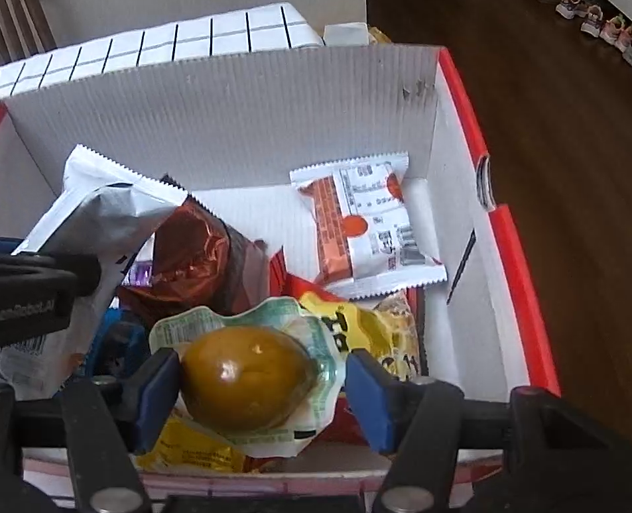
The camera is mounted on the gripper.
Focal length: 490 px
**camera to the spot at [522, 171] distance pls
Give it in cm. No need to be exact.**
134

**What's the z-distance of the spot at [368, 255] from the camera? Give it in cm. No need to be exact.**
27

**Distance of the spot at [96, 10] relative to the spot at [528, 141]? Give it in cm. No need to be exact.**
128

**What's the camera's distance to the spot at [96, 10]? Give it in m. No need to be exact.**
1.03

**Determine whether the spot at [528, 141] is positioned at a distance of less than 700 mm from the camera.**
no

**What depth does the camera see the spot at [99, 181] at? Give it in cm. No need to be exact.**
20

